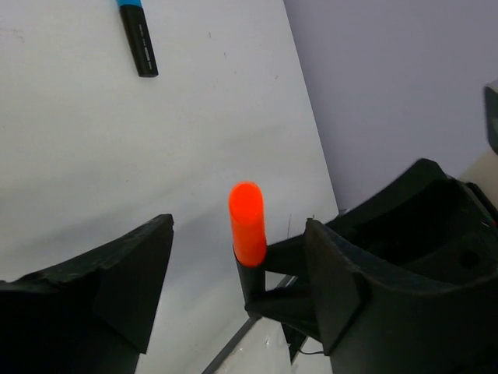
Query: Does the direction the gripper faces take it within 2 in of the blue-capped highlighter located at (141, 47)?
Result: No
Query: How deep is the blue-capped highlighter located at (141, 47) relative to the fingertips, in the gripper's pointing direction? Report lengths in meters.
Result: 0.247 m
